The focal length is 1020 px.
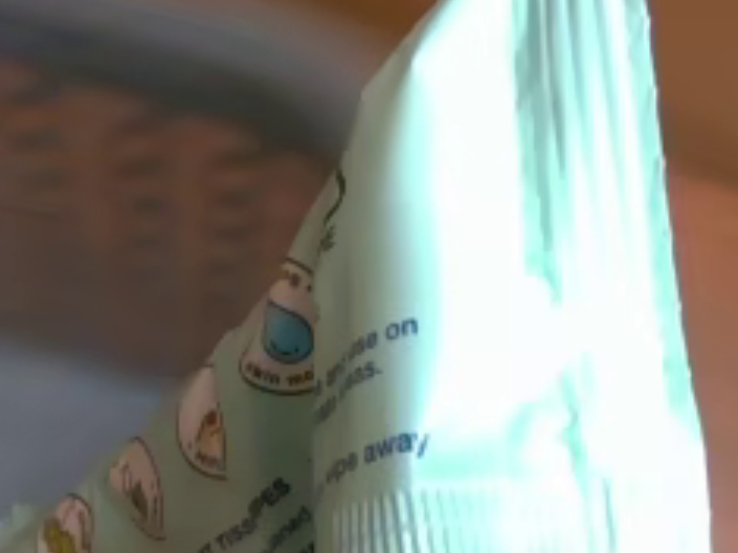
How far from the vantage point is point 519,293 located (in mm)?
72

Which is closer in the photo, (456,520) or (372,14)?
(456,520)

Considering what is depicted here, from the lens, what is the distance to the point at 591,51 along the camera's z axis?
75 millimetres

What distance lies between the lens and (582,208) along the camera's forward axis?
0.073m

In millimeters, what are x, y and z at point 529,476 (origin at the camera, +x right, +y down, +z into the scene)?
(11, 14, 69)

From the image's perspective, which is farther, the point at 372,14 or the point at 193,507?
the point at 372,14

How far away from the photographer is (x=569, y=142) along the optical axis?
0.243 feet

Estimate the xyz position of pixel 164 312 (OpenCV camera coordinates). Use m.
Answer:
(-0.085, 0.016, 0.445)

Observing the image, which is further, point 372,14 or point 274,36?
point 372,14

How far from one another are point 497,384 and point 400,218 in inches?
0.56

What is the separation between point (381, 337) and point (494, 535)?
0.65 inches

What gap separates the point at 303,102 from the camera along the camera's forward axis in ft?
1.036

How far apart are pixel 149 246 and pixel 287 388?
300 millimetres

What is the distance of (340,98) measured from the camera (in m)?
0.314

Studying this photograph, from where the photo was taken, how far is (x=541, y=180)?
74 millimetres

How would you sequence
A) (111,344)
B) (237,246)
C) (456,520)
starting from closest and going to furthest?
(456,520) → (237,246) → (111,344)

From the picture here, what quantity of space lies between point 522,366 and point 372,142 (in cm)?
2.1

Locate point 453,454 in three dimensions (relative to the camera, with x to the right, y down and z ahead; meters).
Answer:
(0.006, 0.012, 0.070)

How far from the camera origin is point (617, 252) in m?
0.072

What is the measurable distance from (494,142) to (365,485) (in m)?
0.027

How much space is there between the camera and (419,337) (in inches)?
2.85

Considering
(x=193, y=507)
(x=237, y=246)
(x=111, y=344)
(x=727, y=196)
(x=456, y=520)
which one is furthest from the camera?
(x=727, y=196)

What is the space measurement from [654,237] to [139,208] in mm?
323
